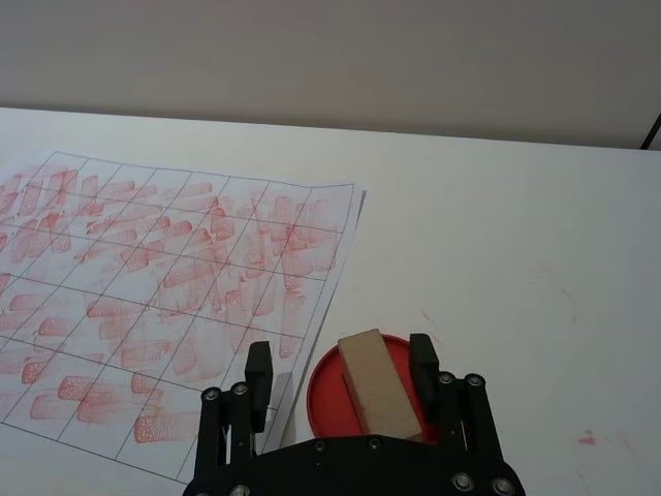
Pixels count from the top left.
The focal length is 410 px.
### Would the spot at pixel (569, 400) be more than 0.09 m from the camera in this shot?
Yes.

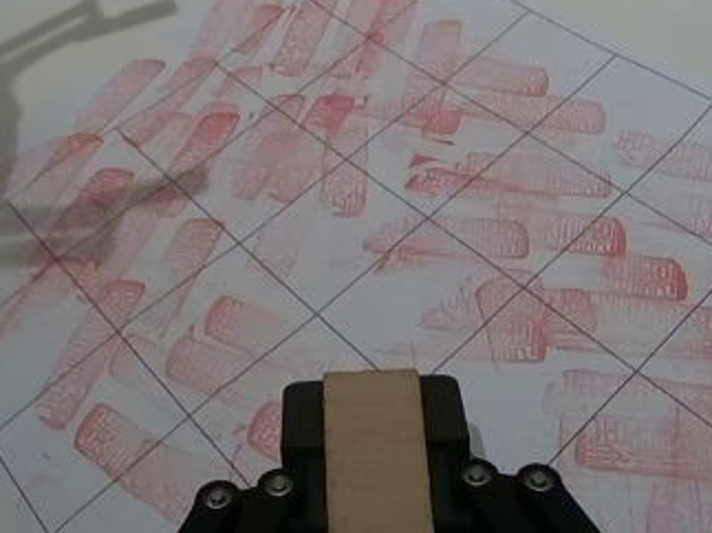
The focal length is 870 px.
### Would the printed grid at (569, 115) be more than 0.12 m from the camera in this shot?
Yes.

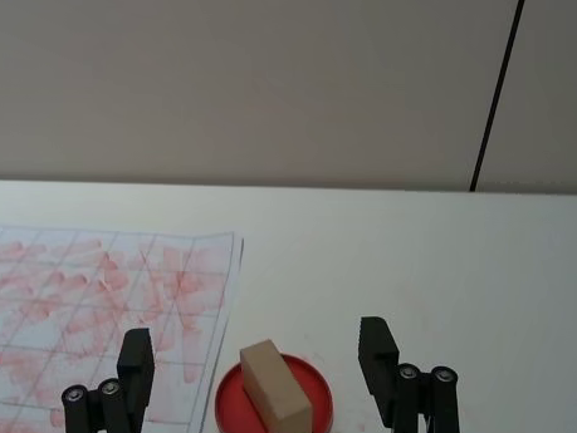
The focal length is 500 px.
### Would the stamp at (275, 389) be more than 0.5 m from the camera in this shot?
No.

